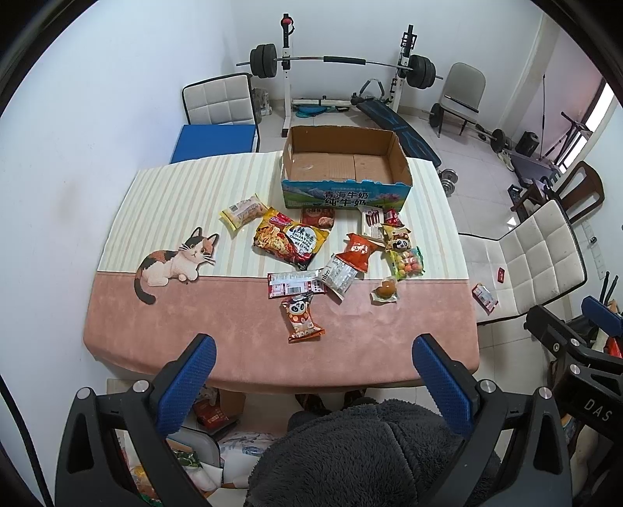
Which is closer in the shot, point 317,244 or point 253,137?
point 317,244

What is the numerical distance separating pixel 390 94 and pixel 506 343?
231.0cm

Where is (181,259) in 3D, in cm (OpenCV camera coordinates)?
(-36.5, -1.4, 59.2)

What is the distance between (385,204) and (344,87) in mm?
1997

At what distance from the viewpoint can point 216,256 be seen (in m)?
0.596

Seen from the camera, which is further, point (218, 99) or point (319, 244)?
point (218, 99)

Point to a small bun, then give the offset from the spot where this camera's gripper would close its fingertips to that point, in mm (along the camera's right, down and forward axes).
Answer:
(385,291), offset (170, 28, 408)

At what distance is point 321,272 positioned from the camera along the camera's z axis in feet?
1.832

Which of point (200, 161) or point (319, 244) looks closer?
point (319, 244)

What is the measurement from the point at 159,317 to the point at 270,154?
24.64 inches

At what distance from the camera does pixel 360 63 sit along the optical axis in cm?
137.6

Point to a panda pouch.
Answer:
(300,317)

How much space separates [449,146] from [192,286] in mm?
2484

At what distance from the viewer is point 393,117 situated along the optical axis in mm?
1733

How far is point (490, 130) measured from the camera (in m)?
1.974

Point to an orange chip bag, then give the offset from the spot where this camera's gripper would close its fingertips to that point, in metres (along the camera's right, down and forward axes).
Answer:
[358, 251], offset (0.110, -0.065, 0.432)

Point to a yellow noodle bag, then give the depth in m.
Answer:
[290,238], 0.578 m

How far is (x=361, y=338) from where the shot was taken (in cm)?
51.2

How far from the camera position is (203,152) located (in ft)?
3.399

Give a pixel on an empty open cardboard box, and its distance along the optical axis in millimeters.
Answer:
(344, 165), 719 millimeters

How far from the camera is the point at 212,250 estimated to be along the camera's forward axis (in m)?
0.603

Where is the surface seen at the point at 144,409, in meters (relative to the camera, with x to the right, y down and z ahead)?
(-0.058, 0.050, 0.056)

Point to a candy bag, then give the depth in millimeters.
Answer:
[407, 263], 562 millimeters
